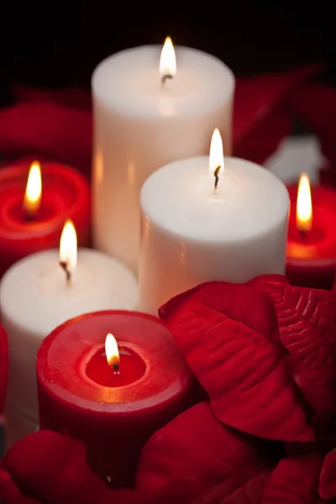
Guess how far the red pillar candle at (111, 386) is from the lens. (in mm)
It's 586 millimeters away.
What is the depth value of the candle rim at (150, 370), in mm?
Its depth is about 592 millimeters.
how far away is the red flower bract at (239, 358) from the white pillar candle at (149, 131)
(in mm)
Somewhere around 139 millimeters.
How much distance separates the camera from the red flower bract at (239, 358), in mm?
Around 571 millimeters.
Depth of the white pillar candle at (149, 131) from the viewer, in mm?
650 millimeters, roughly.
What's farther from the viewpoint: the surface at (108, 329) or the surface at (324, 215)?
Probably the surface at (324, 215).
